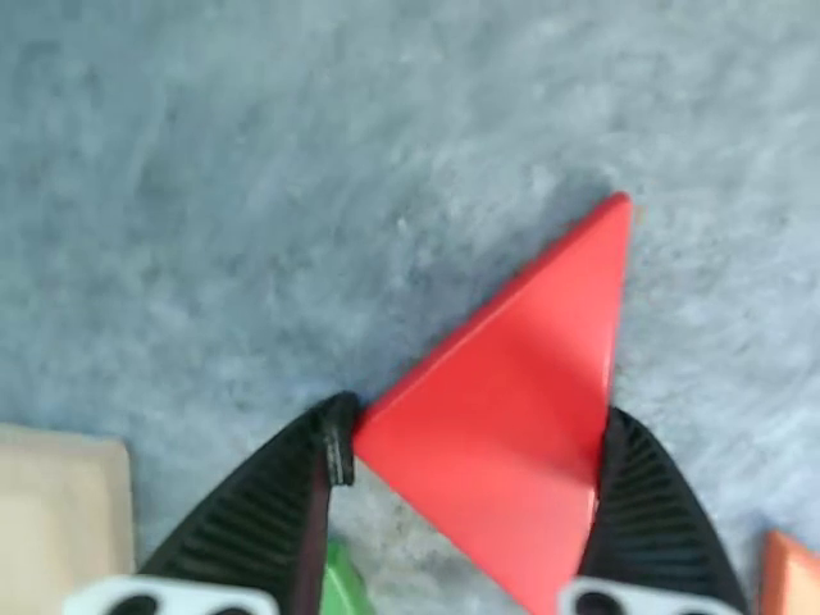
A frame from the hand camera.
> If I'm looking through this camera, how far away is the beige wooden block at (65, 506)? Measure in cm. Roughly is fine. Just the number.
12
